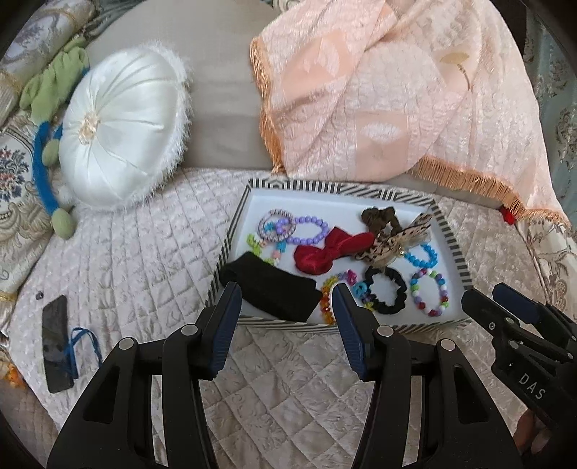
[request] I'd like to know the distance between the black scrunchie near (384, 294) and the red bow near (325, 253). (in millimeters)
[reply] roughly 93 millimeters
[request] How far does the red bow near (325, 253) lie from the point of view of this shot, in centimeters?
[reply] I'd say 27.2 centimeters.
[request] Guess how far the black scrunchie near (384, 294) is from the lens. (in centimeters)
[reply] The depth is 25.2 centimeters.
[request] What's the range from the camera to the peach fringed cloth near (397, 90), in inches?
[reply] Estimated at 11.8 inches.
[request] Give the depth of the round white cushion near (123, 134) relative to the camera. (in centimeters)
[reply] I'd say 28.8 centimeters.
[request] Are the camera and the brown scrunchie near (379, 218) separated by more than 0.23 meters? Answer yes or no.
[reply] Yes.
